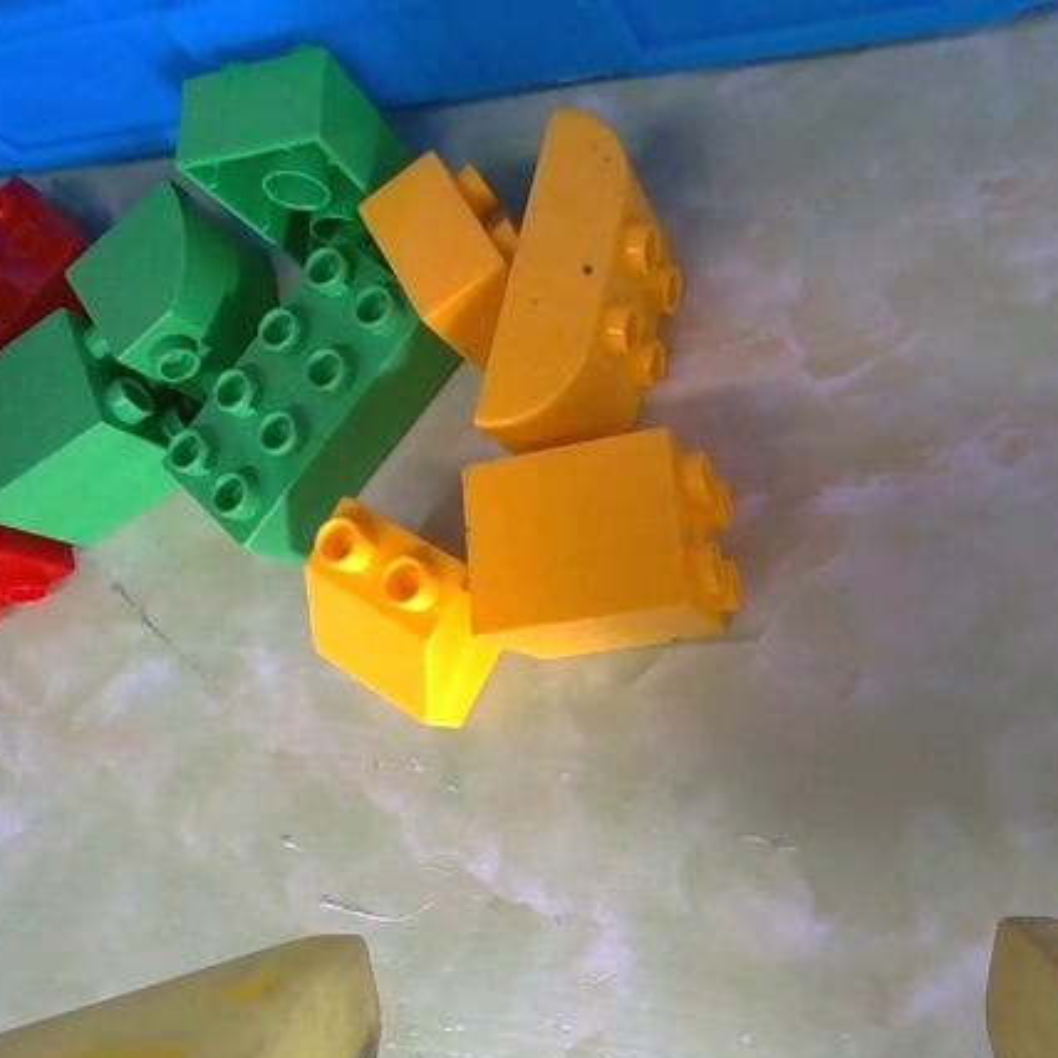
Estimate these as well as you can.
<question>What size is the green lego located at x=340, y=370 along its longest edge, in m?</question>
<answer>0.059 meters</answer>
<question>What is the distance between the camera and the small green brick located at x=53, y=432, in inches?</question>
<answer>7.9 inches</answer>
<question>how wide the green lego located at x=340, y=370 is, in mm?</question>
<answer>36 millimeters</answer>
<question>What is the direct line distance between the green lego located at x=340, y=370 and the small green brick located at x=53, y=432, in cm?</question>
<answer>6.6 centimeters</answer>
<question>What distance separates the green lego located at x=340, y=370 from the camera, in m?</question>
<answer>0.192 meters</answer>
